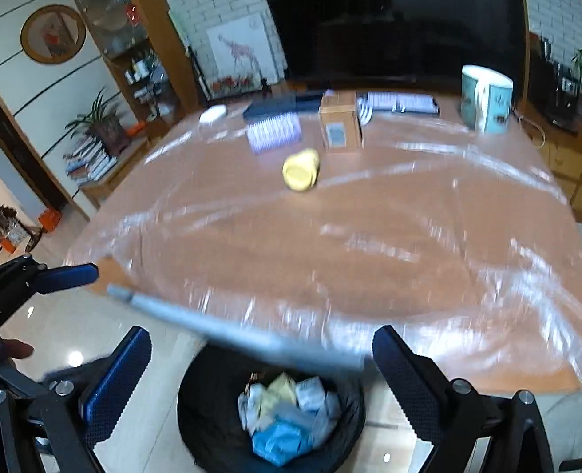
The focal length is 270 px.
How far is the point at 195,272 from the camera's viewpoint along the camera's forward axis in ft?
0.813

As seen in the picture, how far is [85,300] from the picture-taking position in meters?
1.347

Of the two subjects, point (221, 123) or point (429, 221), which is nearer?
point (429, 221)

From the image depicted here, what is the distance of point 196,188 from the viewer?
0.347 metres

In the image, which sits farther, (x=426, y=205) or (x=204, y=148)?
(x=204, y=148)

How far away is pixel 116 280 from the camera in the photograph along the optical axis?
0.871ft

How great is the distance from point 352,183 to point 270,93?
55.45 inches

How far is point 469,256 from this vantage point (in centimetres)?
19.6

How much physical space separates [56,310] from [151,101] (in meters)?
1.721

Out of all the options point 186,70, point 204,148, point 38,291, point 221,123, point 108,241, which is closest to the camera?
point 38,291

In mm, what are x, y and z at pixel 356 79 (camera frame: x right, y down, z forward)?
(343, -781, 1176)

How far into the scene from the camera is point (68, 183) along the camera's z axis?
132.0 cm

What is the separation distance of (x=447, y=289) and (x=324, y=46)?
4.267 ft

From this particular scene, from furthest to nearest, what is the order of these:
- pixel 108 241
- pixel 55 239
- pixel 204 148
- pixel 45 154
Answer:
1. pixel 55 239
2. pixel 45 154
3. pixel 204 148
4. pixel 108 241

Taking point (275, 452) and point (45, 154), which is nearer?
point (275, 452)

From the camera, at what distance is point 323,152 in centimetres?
33.4

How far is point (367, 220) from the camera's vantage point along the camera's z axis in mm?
246

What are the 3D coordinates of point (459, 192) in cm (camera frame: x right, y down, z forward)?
(17.7, -4.8, 24.4)

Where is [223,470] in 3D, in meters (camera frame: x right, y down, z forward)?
(-0.075, 0.286, 0.237)

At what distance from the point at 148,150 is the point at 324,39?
1.298 metres

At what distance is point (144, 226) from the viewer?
1.042 feet

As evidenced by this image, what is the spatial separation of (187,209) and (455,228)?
0.297 meters

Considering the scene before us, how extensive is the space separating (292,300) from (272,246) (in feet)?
0.198
